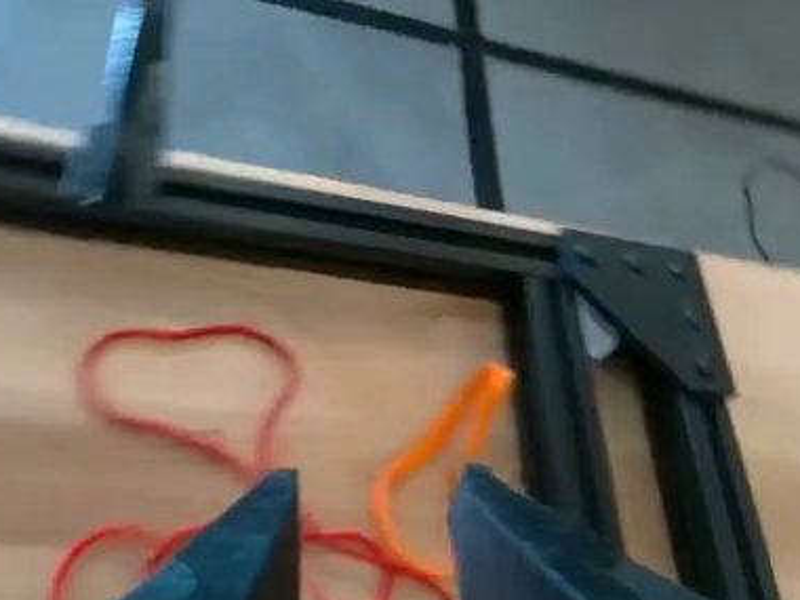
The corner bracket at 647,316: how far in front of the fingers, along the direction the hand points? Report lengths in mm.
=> About 141 millimeters
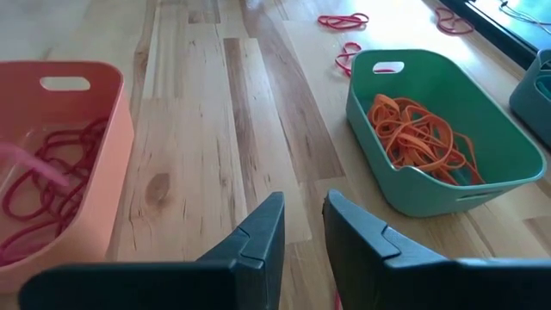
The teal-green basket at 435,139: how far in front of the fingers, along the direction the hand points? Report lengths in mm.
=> About 132 millimeters
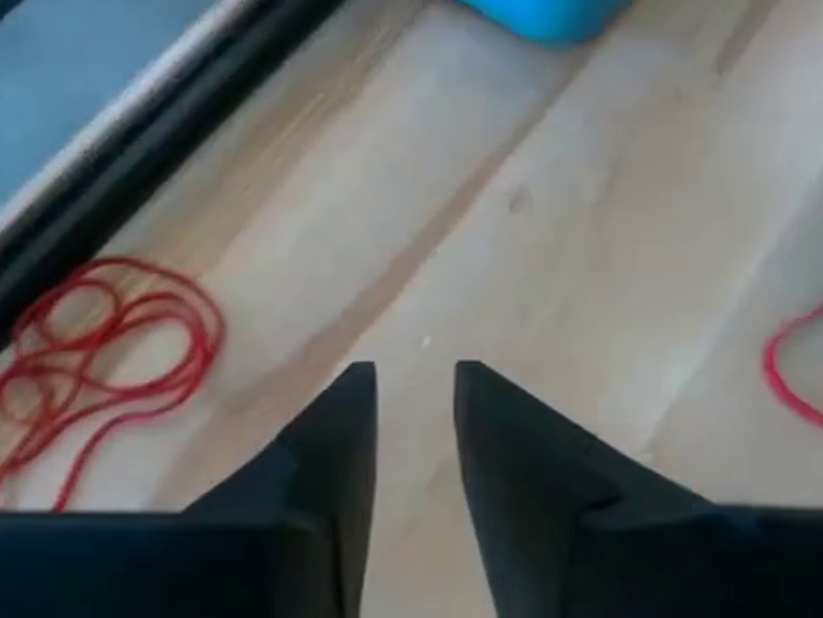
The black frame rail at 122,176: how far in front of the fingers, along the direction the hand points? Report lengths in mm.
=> About 114 millimeters
